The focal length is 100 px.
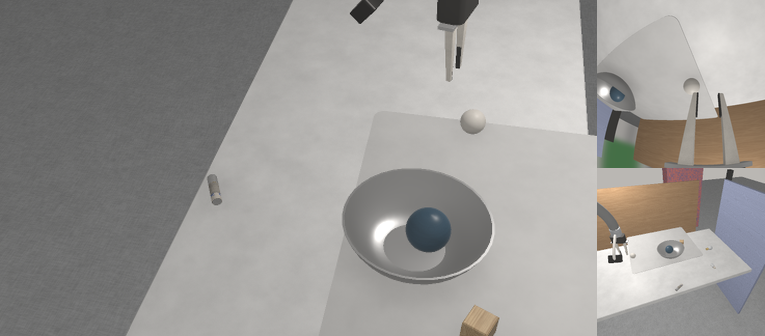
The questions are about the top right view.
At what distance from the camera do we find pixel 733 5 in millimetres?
92

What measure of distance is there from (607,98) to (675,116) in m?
0.319

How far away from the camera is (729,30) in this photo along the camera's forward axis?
0.409 feet

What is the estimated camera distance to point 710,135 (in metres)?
0.526

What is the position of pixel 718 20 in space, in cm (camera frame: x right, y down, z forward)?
(5.1, -9.5, 11.7)

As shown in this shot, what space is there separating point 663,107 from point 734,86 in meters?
0.276

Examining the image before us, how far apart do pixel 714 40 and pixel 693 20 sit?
49mm

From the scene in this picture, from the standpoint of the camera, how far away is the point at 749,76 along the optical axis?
191 mm

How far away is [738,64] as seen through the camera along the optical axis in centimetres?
17.1

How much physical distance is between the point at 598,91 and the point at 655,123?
0.564 metres

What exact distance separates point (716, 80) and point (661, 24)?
167mm

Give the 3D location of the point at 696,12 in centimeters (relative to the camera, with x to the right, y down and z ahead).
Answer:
(1.6, -10.4, 11.5)

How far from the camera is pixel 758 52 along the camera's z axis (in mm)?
137

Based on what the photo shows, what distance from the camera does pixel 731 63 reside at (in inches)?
6.84

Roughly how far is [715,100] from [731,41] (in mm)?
199

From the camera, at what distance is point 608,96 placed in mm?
317

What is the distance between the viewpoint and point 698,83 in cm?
20.8

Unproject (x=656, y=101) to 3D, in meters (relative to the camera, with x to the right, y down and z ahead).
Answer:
(-0.091, 0.064, 0.353)
